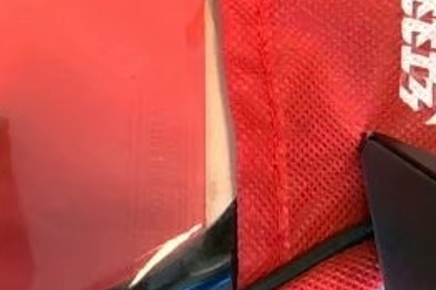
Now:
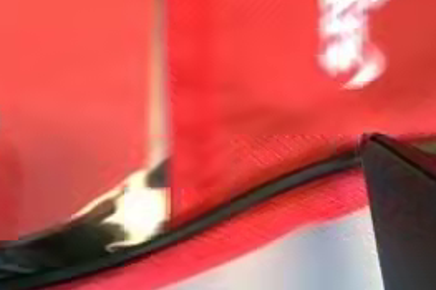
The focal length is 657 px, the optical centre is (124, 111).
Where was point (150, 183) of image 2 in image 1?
[205, 246]
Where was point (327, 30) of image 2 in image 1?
[404, 62]
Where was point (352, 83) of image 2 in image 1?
[434, 124]
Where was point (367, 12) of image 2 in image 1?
out of view
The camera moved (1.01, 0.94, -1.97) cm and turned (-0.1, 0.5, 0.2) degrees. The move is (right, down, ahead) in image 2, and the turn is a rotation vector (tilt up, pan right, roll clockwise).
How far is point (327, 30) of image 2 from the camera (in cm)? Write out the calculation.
In image 1: (404, 62)
Lens distortion: small
With the camera's turn undone = (404, 62) rotated by (0.1, -0.5, -0.2) degrees = (397, 60)
Disparity in x = 397 - 327 = 70 px
Pixels from centre = 397 - 124 = 273 px
Depth = (focal length × move right - pixels from centre × move ahead) / disparity = (657 × 1.01 - 273 × (-1.97)) / 70 = (663.57 - (-537.81)) / 70 = 1201.38 / 70 = 17.2 cm
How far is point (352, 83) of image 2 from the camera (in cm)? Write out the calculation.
In image 1: (434, 124)
Lens distortion: small
With the camera's turn undone = (434, 124) rotated by (0.1, -0.5, -0.2) degrees = (427, 122)
Disparity in x = 427 - 352 = 75 px
Pixels from centre = 427 - 124 = 303 px
Depth = (focal length × move right - pixels from centre × move ahead) / disparity = (657 × 1.01 - 303 × (-1.97)) / 75 = (663.57 - (-596.91)) / 75 = 1260.48 / 75 = 16.8 cm
